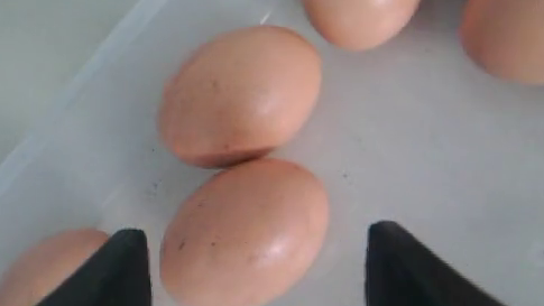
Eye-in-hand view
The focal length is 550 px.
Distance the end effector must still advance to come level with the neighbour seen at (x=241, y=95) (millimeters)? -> approximately 55 mm
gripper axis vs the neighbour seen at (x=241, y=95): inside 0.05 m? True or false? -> true
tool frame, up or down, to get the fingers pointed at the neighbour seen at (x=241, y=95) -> up
